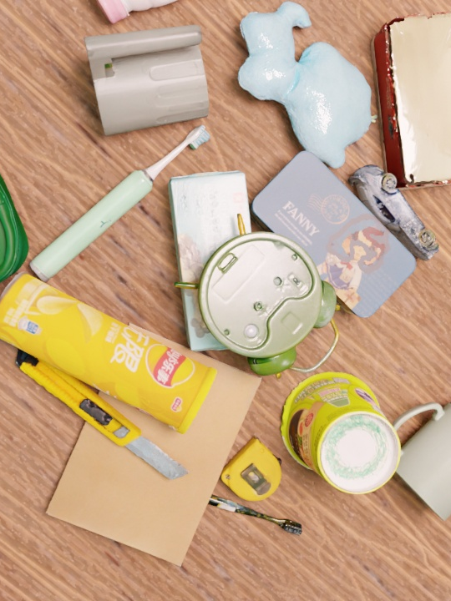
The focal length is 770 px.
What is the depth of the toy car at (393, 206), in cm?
79.3
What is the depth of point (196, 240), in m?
0.746
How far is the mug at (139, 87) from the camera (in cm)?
71.4
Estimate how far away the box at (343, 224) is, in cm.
78.2
